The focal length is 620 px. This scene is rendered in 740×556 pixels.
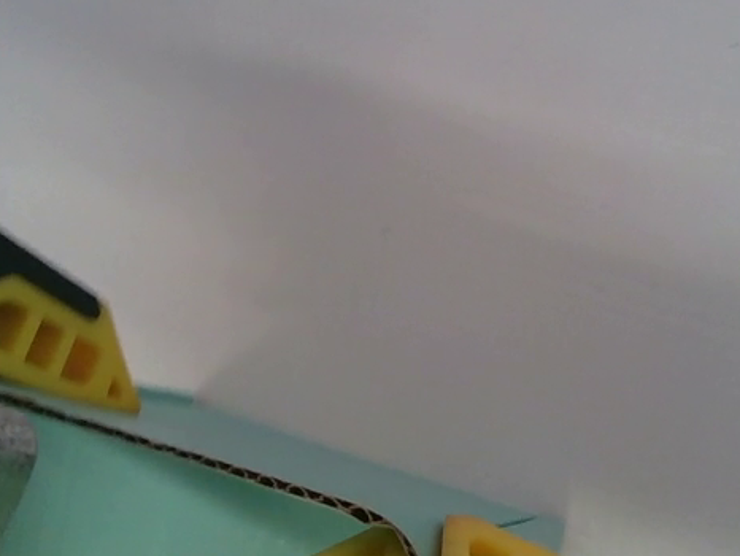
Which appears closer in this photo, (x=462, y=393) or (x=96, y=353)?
(x=96, y=353)

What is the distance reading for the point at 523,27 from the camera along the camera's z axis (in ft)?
0.82

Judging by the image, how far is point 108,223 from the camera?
0.30 metres

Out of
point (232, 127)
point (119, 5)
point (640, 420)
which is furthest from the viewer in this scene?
point (119, 5)

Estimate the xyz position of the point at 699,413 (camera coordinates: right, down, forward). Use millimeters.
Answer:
(102, 42, 181)

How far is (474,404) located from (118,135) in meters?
0.22

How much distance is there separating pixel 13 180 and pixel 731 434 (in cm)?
34.2

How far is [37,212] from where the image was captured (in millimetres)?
317

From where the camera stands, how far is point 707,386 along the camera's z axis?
183 mm

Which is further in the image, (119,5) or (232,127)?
(119,5)

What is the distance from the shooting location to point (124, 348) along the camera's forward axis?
271 mm

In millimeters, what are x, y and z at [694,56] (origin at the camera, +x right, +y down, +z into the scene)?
(118, -81, 219)

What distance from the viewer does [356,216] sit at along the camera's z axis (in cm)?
24.9

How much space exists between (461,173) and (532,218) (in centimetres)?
3.4

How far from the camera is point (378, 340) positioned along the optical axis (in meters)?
0.23

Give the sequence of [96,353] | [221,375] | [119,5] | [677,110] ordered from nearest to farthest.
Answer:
[96,353] → [677,110] → [221,375] → [119,5]

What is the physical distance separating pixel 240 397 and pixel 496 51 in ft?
0.56

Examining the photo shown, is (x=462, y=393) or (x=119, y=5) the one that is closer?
(x=462, y=393)

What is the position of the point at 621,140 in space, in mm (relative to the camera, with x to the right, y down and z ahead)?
(91, -50, 219)

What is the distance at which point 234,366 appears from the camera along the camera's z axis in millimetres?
248

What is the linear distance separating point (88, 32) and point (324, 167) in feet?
0.58

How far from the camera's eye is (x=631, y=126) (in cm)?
22.0

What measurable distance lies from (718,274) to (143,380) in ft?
0.73
